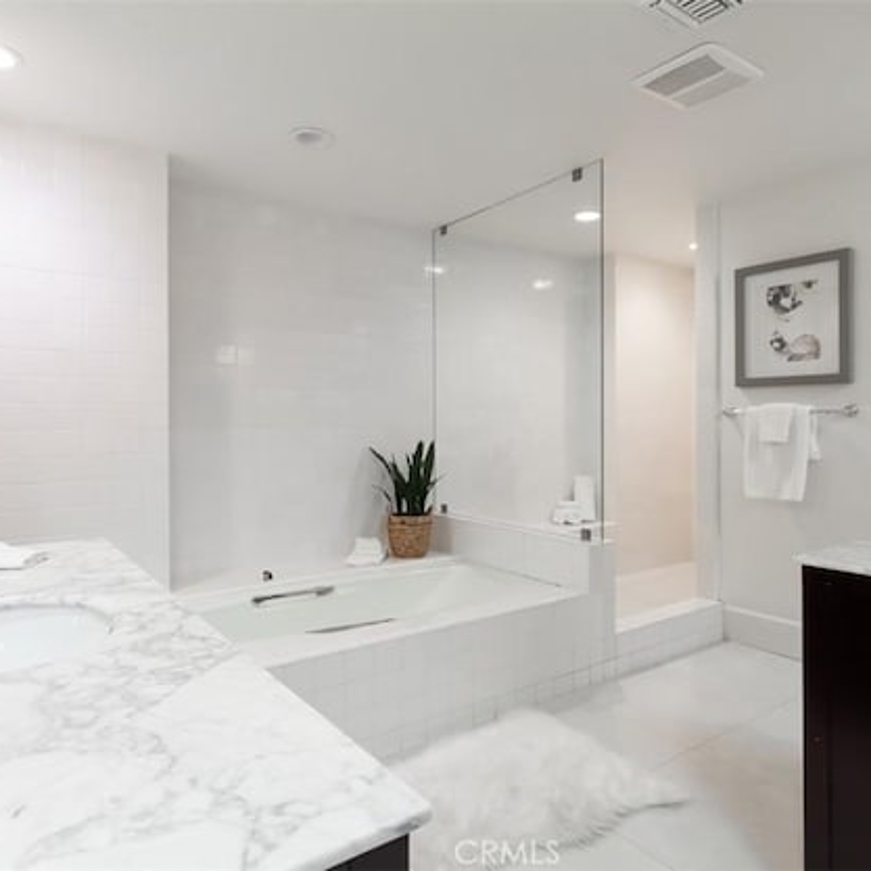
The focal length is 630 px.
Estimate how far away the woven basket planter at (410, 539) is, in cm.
344.1
